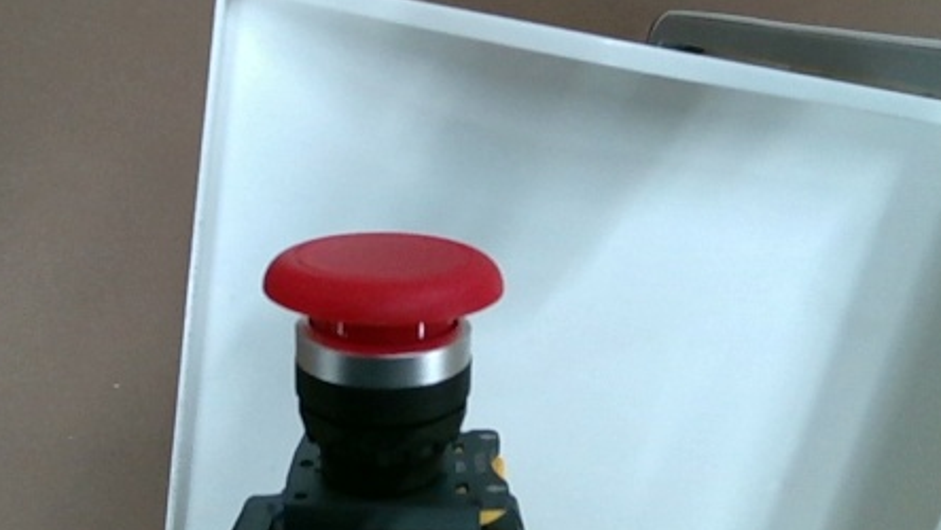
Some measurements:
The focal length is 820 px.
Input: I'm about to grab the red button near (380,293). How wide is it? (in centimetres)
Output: Approx. 3.8 cm.
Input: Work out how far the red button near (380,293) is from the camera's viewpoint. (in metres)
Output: Approx. 0.128 m.
